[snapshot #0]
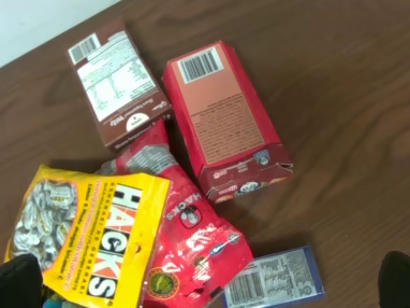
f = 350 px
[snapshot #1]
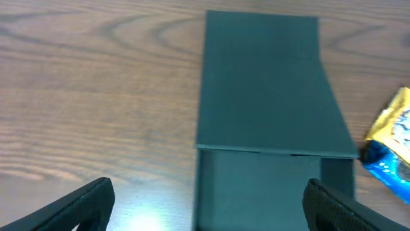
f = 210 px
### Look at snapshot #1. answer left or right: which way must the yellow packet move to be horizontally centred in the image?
left

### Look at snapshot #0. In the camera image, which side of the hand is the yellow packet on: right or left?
left

